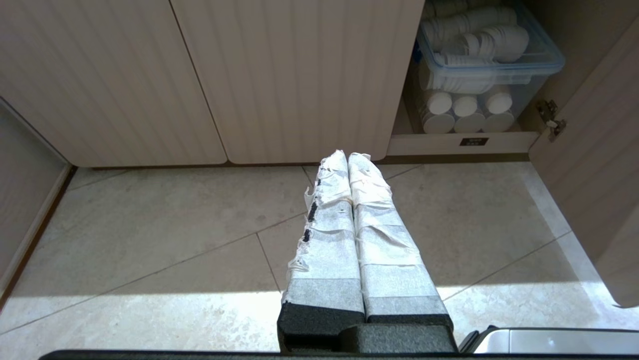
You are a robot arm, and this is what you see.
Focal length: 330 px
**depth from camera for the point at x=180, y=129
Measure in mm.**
766

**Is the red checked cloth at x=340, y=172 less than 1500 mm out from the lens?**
No red checked cloth visible

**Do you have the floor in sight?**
Yes

